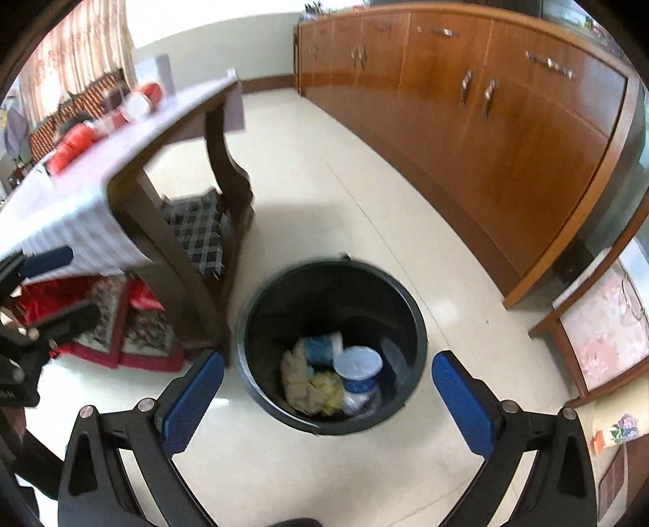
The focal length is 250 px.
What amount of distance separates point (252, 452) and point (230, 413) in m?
0.093

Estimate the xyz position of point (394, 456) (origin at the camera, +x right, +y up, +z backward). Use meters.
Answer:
(0.132, -0.348, -0.385)

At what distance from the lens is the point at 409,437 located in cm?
40.8

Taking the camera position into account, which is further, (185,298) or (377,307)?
(377,307)

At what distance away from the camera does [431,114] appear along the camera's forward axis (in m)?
0.636

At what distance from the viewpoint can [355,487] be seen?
1.146ft

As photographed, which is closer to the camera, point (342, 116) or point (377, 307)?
point (377, 307)

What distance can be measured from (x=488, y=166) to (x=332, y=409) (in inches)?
27.59

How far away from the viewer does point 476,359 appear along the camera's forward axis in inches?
19.83

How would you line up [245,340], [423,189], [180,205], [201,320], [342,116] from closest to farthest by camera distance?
[245,340], [201,320], [180,205], [423,189], [342,116]

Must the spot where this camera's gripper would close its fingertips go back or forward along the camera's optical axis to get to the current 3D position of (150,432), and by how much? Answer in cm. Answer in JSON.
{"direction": "back", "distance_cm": 8.0}

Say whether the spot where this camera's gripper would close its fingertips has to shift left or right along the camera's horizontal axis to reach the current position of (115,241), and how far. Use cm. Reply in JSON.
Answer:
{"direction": "left", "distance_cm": 20.0}

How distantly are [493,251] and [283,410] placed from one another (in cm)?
68.3

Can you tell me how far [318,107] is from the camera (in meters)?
1.560

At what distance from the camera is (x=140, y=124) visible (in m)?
0.235

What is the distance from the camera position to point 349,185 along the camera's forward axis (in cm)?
89.1

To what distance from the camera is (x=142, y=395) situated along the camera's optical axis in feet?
1.385

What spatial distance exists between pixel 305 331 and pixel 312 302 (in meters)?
0.090

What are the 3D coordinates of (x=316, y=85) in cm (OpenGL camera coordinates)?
(-7.6, 143.2, -143.2)

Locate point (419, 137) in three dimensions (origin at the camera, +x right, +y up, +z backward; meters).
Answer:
(0.331, 0.511, -0.748)

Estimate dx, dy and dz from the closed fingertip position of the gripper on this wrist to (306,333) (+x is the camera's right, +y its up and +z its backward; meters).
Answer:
(-0.043, -0.072, -0.359)

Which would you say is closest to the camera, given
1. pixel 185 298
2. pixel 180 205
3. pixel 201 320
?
pixel 185 298

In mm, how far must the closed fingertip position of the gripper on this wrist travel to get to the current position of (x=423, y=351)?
195

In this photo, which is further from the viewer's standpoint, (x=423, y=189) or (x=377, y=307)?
(x=423, y=189)

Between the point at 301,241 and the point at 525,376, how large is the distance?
0.737 metres

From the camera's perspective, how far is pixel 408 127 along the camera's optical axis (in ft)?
2.553

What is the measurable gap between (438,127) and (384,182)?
0.325 m
